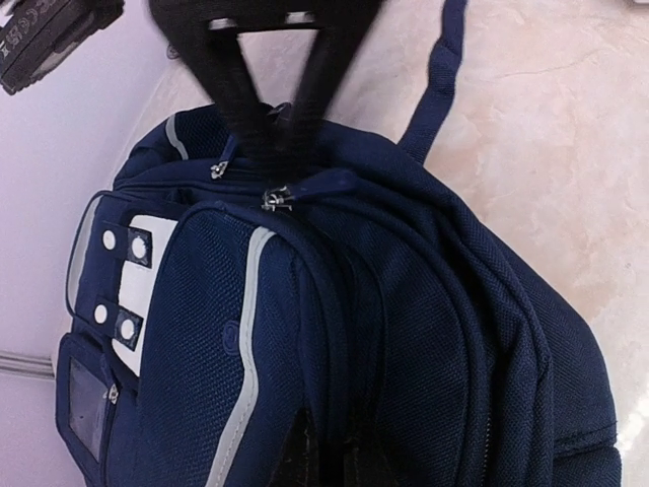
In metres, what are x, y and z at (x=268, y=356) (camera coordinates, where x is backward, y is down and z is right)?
(-0.120, 0.039, -0.020)

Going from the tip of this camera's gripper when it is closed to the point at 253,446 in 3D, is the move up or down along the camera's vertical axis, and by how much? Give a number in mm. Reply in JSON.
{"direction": "down", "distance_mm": 20}

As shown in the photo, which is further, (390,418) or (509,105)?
(509,105)

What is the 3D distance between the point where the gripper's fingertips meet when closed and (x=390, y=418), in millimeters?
22

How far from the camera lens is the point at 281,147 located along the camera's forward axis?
121 mm

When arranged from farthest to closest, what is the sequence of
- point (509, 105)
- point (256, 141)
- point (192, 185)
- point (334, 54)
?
point (192, 185) > point (509, 105) > point (256, 141) > point (334, 54)

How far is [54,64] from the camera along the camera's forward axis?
90mm

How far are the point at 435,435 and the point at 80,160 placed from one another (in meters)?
0.60

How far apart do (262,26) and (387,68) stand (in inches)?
6.52

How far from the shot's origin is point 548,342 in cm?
10.5

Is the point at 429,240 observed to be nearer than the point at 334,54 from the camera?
No

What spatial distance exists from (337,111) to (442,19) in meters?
0.10

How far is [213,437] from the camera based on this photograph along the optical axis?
0.12 meters

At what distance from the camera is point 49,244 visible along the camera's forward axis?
48.1 centimetres

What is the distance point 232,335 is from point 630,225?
0.18 meters

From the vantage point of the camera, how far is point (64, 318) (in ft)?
1.72

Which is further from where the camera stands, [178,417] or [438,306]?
[178,417]

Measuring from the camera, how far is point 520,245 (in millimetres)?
152

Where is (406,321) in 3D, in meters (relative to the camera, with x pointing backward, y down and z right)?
(-0.119, 0.026, 0.028)

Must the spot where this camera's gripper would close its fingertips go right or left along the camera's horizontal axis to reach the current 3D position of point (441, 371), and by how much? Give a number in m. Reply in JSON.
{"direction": "right", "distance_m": 0.035}

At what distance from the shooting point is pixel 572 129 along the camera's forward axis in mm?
146

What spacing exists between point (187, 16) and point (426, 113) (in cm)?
15.7

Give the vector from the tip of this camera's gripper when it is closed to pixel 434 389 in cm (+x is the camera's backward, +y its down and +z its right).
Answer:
(-0.8, -0.6, 3.3)

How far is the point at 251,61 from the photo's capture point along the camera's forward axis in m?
0.34

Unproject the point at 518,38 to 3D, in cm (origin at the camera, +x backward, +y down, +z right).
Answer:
(-17.3, -12.7, 11.9)

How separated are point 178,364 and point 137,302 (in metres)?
0.08

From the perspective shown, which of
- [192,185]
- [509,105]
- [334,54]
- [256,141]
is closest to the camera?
[334,54]
